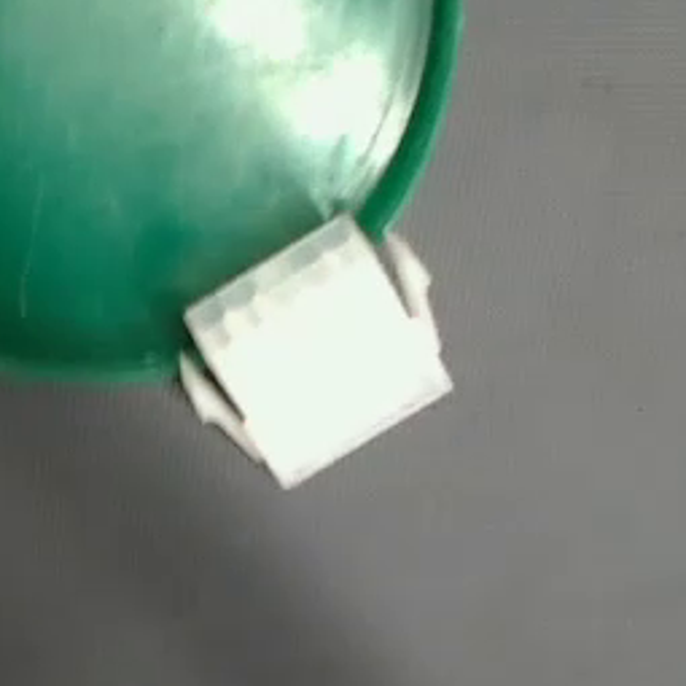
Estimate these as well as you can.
breadth of the terminal ... 30 millimeters
the terminal distance from lens ... 183 millimeters
the otherwise bare lid camera range ... 189 millimeters
